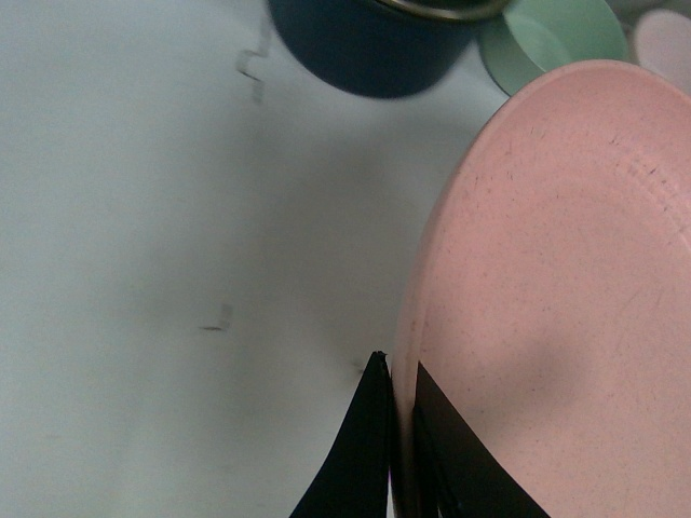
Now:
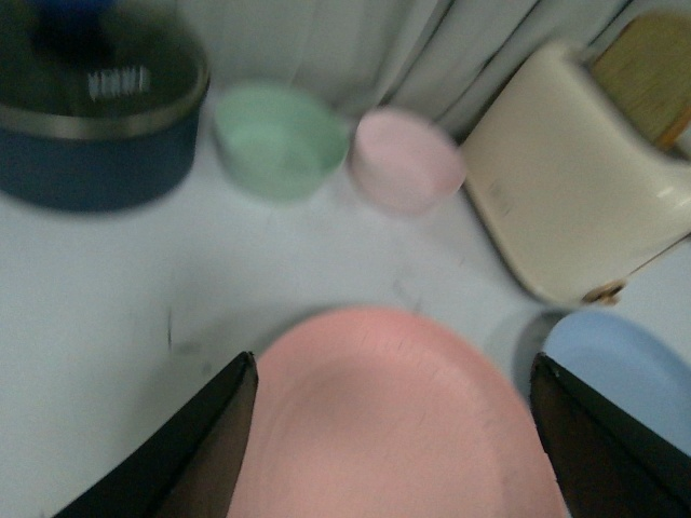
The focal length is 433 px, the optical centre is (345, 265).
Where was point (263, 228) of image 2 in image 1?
hidden
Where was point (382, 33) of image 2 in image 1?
out of view
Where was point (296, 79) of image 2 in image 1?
out of view
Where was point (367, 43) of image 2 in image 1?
out of view
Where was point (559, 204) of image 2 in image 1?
out of view
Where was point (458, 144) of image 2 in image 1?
out of view
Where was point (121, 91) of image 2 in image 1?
out of view
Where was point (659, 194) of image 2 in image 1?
out of view
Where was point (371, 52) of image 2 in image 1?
out of view
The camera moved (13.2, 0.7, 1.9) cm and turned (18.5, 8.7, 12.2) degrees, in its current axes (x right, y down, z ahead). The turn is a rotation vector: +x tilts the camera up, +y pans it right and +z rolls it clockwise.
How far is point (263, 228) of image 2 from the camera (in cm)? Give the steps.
In image 1: hidden, so can't triangulate
Estimated depth ≈ 38.3 cm
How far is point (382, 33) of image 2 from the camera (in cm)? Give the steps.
In image 1: out of view, so can't triangulate
Estimated depth ≈ 37.9 cm
